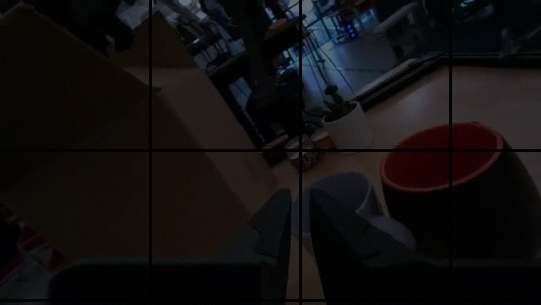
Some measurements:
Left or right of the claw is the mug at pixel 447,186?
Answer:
right
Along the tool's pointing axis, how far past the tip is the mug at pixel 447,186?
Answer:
5.9 centimeters
